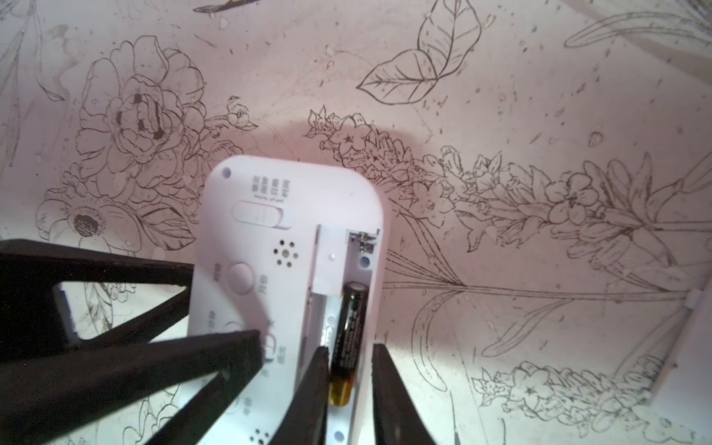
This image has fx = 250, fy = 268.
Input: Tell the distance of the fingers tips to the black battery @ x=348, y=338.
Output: around 0.9cm
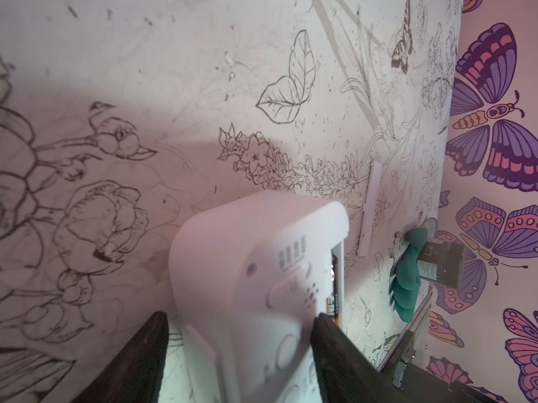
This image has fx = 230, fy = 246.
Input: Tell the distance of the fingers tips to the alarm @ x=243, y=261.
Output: around 4.5cm
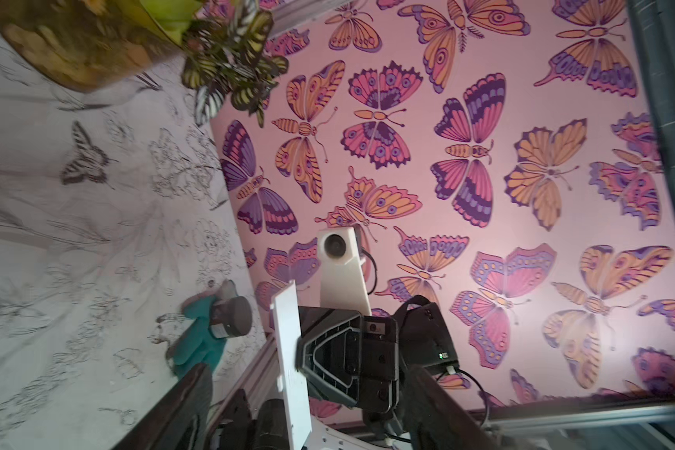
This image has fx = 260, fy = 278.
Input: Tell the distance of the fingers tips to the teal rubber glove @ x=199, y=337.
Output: around 40.1cm
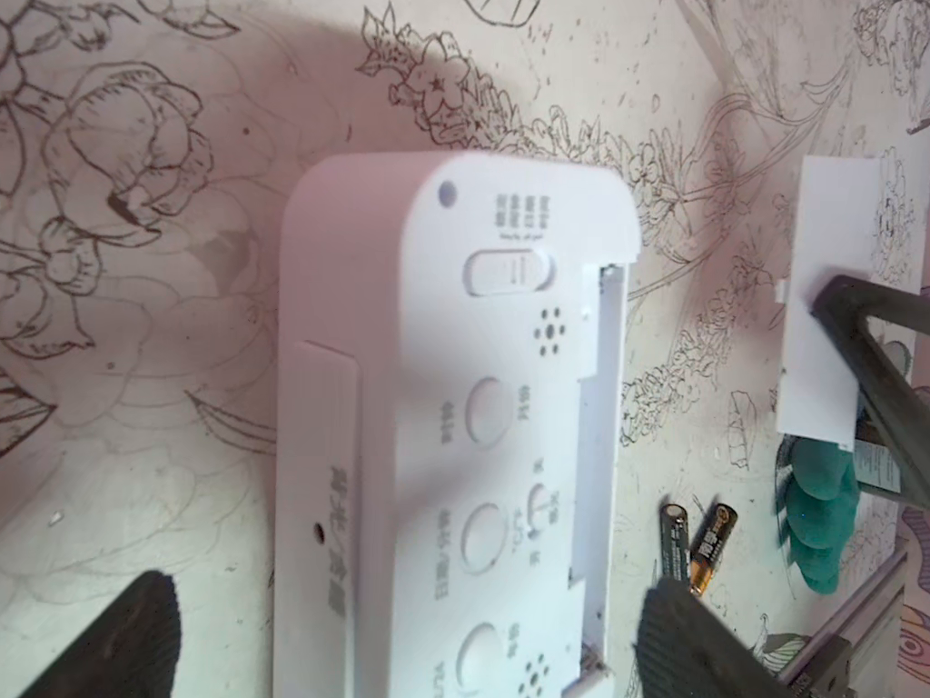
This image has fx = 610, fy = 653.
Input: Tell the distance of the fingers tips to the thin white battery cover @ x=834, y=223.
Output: around 20.4cm
